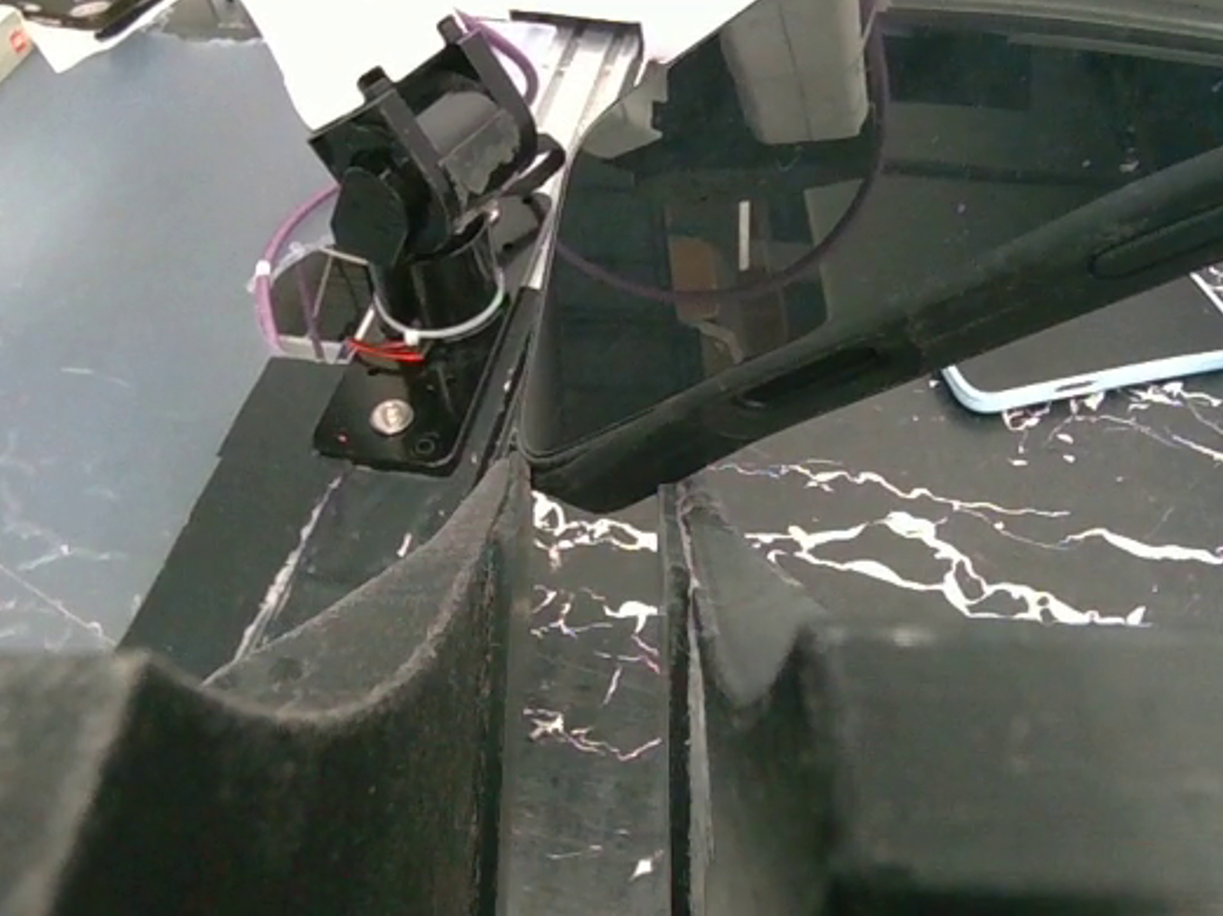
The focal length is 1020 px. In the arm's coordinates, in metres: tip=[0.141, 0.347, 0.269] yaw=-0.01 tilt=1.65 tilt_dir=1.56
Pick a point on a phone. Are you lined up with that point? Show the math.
Phone: pixel (1172, 327)
Going straight down, the gripper lands at: (598, 483)
Error right in the picture ≈ 0.267 m
Error up in the picture ≈ 0.267 m
Picture right, in the arm's axes = (cos(yaw), sin(yaw)) = (cos(-0.01), sin(-0.01)) = (1.000, -0.010)
Picture up, in the arm's axes = (-sin(yaw), cos(yaw)) = (0.010, 1.000)
Move = error right × picture right + error up × picture up = 0.267 × (1.000, -0.010) + 0.267 × (0.010, 1.000) = (0.270, 0.264) m
Target = tip + move = (0.141, 0.347) + (0.270, 0.264) = (0.411, 0.611) m
Length of the move = √(0.270² + 0.264²) = 0.378 m
Lined up (within 0.02 m)? 0.378 ≥ 0.02, so no
